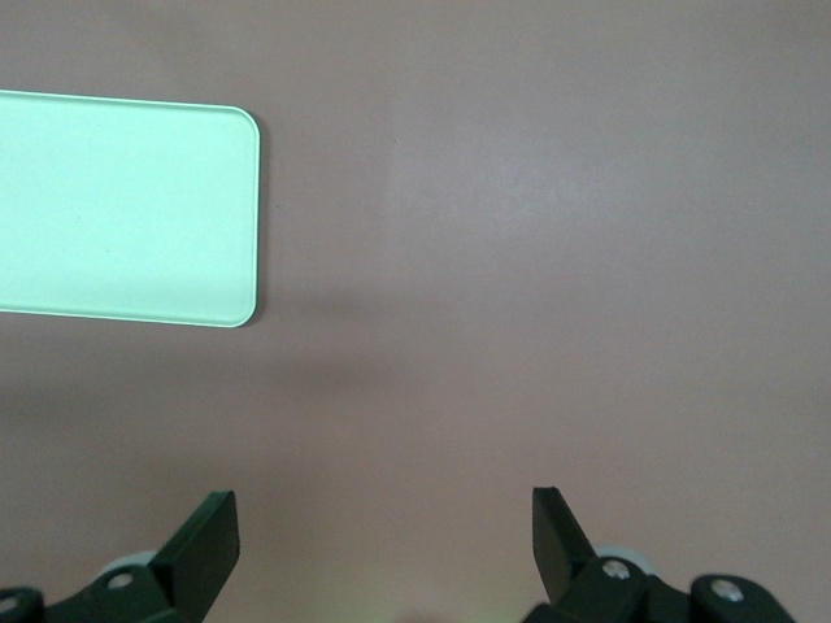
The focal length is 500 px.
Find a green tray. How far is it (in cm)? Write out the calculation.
Position in the image: (127, 197)
Edge pixels: (119, 318), (134, 102)
Apparent size = sqrt((134 - 119)**2 + (318 - 102)**2) = 217 px
Actual size ~ 26.7 cm
Distance = focal length * actual size / apparent size = 500 * 26.7 / 217 = 61.5 cm
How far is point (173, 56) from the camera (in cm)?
58.9
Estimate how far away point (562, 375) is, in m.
0.65
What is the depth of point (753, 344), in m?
0.63
